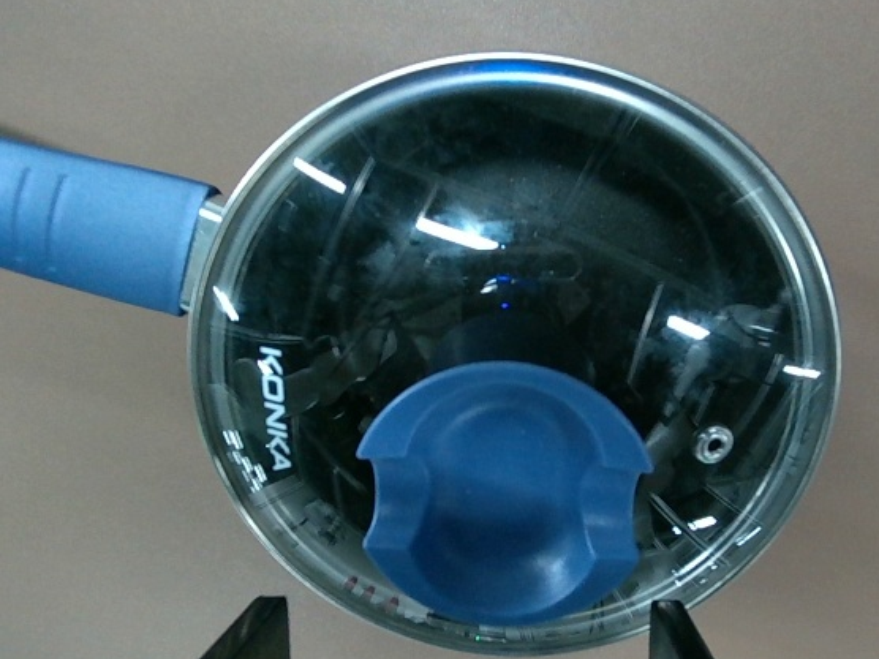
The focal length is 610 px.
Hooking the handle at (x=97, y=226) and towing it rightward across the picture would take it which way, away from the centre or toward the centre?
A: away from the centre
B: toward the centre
B
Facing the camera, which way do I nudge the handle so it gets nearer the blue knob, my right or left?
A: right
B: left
B
